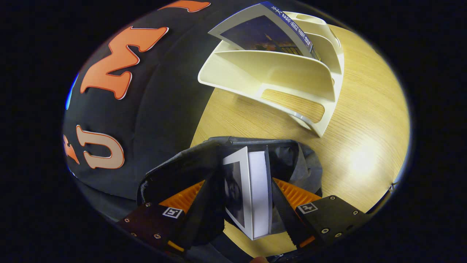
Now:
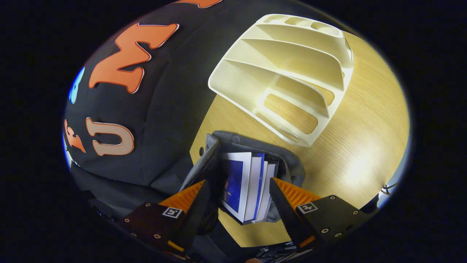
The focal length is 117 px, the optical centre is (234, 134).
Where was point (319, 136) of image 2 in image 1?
[328, 124]
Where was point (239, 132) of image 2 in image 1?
[235, 134]
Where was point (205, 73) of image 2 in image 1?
[194, 77]
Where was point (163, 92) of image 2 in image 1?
[152, 98]
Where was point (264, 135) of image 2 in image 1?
[267, 133]
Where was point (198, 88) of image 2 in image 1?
[188, 94]
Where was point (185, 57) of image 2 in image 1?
[173, 61]
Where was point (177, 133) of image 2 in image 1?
[169, 143]
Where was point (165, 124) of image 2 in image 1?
[155, 133]
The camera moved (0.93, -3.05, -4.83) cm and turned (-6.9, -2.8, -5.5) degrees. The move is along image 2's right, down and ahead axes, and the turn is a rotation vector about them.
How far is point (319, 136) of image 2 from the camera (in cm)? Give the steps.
In image 1: (328, 124)
Lens distortion: too large to triangulate
Estimated depth ≈ 21.0 cm
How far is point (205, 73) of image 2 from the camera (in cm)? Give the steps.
In image 1: (194, 77)
Lens distortion: too large to triangulate
Estimated depth ≈ 43.0 cm
